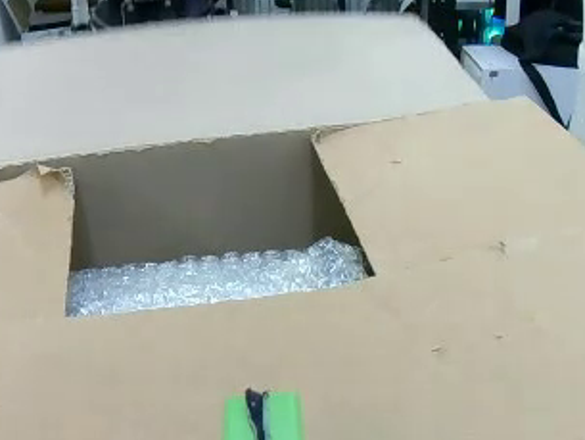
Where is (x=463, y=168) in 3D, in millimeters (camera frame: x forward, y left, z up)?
(296, -74, 22)

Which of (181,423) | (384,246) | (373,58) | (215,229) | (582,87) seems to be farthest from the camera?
(582,87)

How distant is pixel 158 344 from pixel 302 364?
0.041 meters

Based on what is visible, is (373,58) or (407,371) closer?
(407,371)

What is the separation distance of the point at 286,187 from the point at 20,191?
13.4 centimetres

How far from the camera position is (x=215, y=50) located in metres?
0.405

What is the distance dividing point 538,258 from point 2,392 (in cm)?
17.4

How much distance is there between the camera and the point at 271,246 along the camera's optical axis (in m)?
0.373

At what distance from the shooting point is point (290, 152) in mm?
347

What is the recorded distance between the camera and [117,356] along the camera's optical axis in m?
0.184

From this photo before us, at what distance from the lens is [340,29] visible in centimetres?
43.6

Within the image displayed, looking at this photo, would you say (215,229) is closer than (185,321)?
No

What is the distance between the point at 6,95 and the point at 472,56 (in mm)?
1869

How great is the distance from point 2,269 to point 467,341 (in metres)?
0.166

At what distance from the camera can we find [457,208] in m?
0.270

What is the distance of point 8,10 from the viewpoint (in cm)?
388.3

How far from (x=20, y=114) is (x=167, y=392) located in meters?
0.235

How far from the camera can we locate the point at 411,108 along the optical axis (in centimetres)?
35.9

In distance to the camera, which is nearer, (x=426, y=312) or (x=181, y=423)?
(x=181, y=423)

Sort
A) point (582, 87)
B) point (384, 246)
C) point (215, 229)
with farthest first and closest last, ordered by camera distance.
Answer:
point (582, 87), point (215, 229), point (384, 246)

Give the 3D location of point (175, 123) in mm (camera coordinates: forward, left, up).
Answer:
(342, 58, 48)

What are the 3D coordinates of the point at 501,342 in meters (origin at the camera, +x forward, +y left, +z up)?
(0.192, -0.061, -0.035)

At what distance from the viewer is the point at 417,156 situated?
30.9 centimetres
